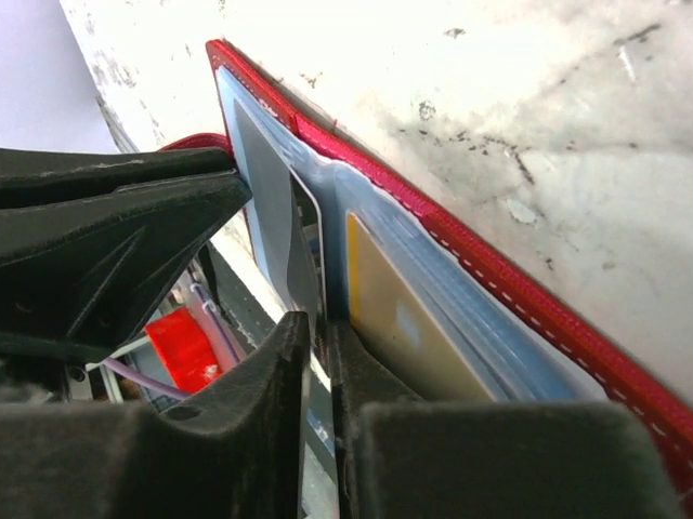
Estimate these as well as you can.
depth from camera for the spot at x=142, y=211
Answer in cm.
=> 14.5 centimetres
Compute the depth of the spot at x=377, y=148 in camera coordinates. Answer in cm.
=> 9.7 centimetres
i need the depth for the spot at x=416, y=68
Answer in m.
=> 0.077 metres
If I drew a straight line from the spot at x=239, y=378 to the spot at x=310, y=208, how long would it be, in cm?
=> 5.1 centimetres
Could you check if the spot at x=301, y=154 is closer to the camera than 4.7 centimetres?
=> no
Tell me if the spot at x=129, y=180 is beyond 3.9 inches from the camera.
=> yes
